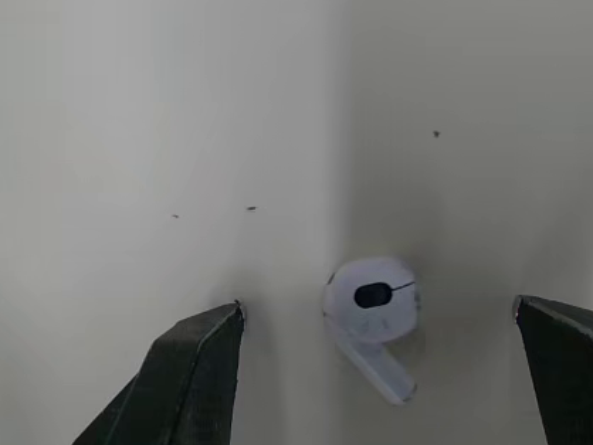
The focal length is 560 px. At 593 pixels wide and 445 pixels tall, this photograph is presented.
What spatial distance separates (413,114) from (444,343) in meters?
0.041

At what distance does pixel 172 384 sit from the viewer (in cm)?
7.0

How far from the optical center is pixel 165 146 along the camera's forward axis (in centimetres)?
9.6

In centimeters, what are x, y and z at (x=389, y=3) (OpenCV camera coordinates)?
(1.5, -3.4, 8.9)

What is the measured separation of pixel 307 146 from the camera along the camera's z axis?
0.095 m

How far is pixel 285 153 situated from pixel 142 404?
47 millimetres

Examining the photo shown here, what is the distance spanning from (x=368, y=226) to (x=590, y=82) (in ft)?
0.144

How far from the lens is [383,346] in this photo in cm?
9.9

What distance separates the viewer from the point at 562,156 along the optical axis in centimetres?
9.3

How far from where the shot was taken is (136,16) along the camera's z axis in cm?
9.1

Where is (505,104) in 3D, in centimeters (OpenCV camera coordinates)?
(3.5, -2.0, 9.1)

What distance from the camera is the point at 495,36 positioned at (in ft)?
0.292

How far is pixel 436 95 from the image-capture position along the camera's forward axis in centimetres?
9.2

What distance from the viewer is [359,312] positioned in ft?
0.306

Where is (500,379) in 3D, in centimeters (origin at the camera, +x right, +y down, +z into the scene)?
(3.8, 2.9, 10.0)

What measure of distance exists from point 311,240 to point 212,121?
0.086ft

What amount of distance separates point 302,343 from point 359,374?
1.2 cm
